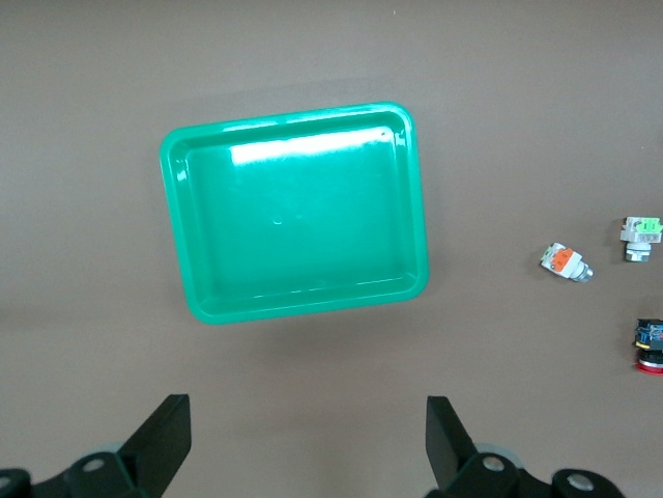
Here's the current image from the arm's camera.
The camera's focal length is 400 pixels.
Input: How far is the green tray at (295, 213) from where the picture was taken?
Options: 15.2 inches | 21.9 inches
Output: 21.9 inches
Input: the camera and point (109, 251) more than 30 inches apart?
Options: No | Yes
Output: No
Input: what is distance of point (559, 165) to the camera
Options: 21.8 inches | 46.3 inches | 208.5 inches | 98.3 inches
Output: 21.8 inches
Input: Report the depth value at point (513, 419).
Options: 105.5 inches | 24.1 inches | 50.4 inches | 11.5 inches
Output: 24.1 inches
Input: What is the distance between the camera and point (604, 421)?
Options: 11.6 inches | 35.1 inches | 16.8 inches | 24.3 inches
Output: 24.3 inches
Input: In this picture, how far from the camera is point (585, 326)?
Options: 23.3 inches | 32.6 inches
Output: 23.3 inches
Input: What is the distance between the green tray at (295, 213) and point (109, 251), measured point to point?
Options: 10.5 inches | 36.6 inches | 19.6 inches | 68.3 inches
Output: 10.5 inches
